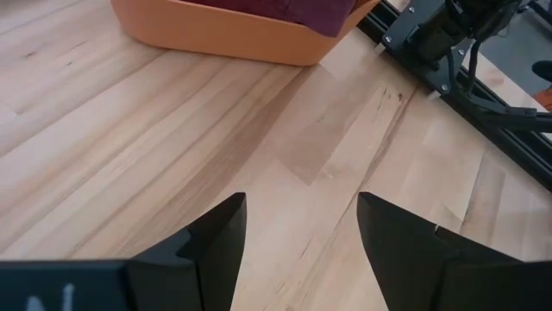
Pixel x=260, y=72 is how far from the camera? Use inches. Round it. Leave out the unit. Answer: 13
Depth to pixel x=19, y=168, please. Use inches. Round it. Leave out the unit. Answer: 9
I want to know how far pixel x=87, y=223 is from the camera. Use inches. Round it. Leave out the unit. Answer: 9
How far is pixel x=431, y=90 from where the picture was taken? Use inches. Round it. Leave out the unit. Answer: 17
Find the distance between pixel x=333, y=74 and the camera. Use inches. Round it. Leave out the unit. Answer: 15
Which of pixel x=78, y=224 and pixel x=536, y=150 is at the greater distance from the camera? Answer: pixel x=536, y=150
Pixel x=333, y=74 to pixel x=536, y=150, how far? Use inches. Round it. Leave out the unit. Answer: 14
